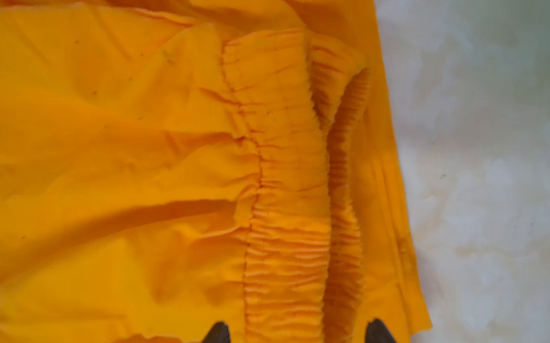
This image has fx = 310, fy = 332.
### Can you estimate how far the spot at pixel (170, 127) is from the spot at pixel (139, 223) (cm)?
5.1 cm

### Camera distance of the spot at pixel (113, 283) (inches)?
6.7 in

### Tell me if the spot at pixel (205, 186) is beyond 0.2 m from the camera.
no

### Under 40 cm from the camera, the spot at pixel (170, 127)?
yes

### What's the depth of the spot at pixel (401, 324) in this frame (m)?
0.202 m

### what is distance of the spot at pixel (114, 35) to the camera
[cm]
15.4 cm

